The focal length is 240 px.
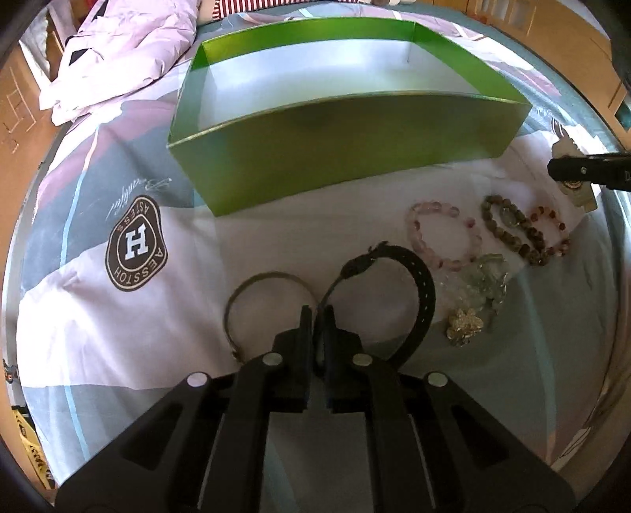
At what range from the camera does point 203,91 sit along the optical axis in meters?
0.176

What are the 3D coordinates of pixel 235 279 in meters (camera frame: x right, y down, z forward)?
(-0.049, 0.018, 0.143)

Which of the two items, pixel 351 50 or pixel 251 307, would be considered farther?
pixel 351 50

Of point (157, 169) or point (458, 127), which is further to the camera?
point (157, 169)

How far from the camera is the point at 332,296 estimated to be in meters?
0.137

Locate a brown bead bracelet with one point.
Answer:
(509, 229)

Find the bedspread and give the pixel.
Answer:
[99, 316]

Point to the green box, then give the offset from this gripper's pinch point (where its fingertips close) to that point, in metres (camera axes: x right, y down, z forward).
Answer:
(335,158), offset (0.013, -0.092, 0.012)

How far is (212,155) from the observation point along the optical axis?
0.367 ft

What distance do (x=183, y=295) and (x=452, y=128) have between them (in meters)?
0.216

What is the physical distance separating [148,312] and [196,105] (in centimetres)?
15.8

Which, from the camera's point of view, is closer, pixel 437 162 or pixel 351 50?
pixel 437 162

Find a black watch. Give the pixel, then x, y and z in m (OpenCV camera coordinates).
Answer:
(394, 284), at (0.047, 0.020, 0.139)

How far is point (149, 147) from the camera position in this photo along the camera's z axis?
0.672 feet

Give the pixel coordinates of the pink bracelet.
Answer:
(442, 233)

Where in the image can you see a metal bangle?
(252, 292)

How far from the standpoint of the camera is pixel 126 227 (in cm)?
16.5

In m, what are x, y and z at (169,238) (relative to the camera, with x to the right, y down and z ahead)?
(-0.105, -0.009, 0.152)

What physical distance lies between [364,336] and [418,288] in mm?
40

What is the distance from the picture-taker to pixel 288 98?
214mm

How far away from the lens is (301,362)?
0.251 feet

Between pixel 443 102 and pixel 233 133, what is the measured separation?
122mm

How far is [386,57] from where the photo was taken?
0.244 m
